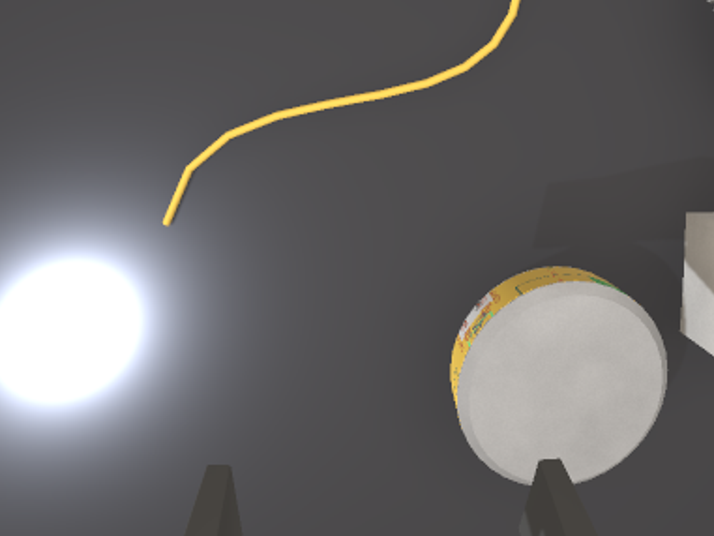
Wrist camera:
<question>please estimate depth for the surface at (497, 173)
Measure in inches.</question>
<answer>The surface at (497, 173) sits about 9.1 inches away.</answer>
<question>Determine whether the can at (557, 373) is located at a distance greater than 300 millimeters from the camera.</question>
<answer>no</answer>
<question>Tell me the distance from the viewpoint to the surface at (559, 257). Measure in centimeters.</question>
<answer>That's 23.5 centimeters.</answer>
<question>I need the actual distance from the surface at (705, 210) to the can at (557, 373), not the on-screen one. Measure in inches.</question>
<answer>I'd say 4.0 inches.</answer>
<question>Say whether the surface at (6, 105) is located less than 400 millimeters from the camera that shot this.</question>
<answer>yes</answer>
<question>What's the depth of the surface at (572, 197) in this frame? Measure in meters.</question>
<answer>Depth: 0.230 meters.</answer>
